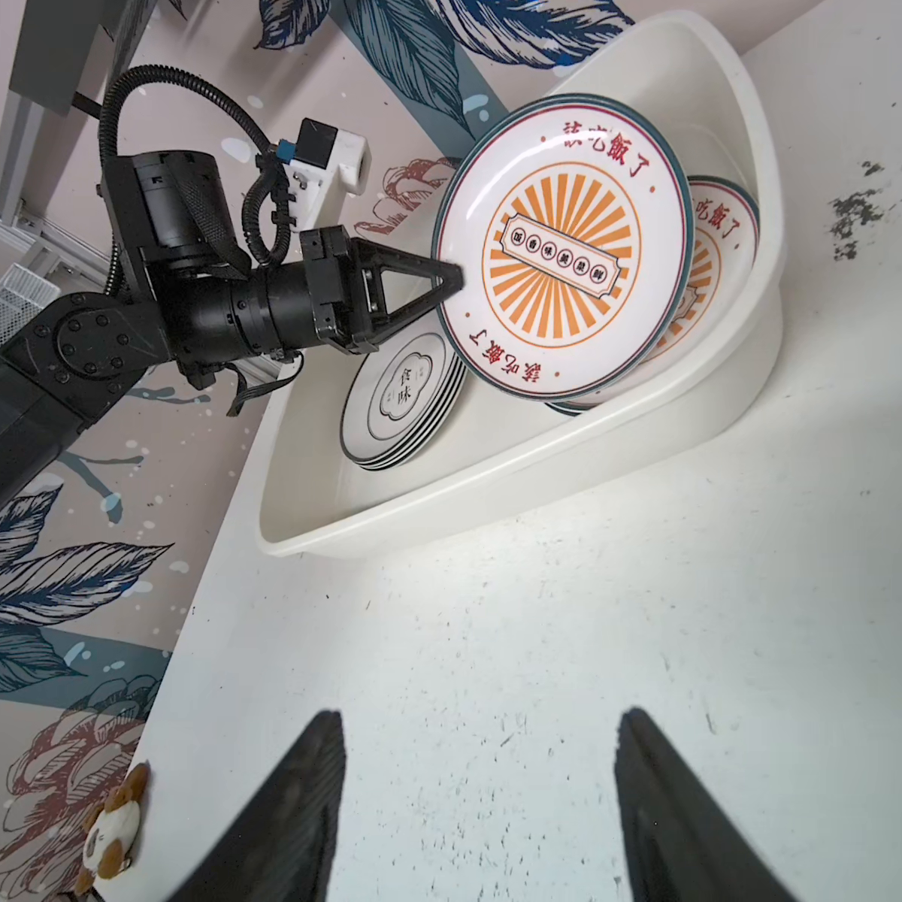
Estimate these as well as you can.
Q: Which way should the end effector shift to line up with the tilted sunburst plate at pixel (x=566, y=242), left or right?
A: Right
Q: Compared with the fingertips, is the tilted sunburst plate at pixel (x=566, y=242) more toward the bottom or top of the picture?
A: Top
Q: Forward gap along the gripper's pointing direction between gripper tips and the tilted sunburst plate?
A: Approx. 295 millimeters
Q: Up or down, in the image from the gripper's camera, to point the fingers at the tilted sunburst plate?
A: Up
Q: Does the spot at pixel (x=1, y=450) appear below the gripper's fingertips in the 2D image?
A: No
